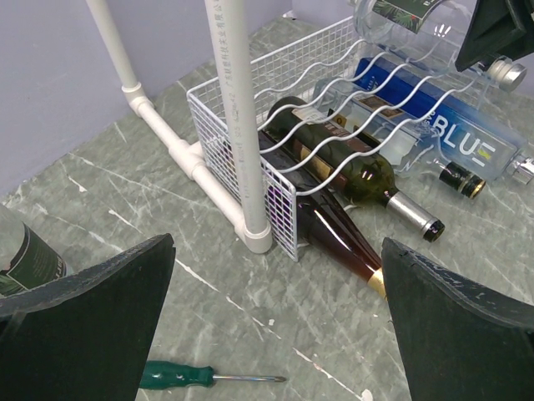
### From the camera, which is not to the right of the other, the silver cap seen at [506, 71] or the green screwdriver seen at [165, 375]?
the green screwdriver

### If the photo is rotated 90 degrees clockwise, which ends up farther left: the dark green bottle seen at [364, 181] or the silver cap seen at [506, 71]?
the dark green bottle

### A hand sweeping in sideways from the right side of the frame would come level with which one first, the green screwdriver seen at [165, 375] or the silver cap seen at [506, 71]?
the silver cap

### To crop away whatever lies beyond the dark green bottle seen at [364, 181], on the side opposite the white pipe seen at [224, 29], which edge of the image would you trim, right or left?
right

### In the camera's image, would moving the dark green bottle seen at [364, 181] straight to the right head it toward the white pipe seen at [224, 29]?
no

